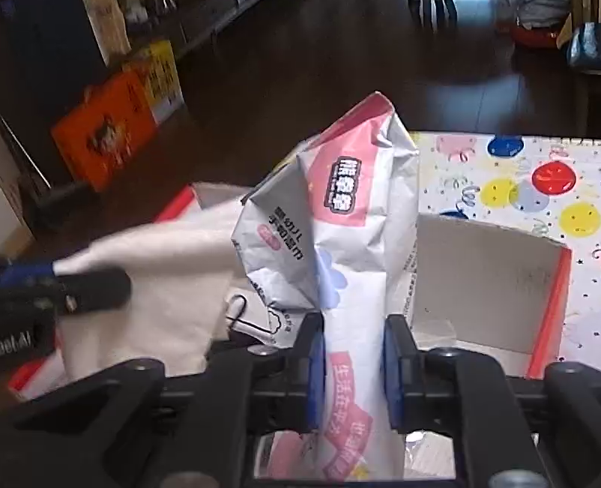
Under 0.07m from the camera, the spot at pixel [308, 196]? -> nope
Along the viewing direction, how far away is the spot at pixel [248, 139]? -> about 2.21m
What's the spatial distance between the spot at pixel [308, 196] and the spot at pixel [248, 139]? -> about 2.09m
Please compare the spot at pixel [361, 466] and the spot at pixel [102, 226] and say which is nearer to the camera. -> the spot at pixel [361, 466]
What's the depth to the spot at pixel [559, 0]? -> about 2.03m
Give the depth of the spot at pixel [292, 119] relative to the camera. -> about 2.27m
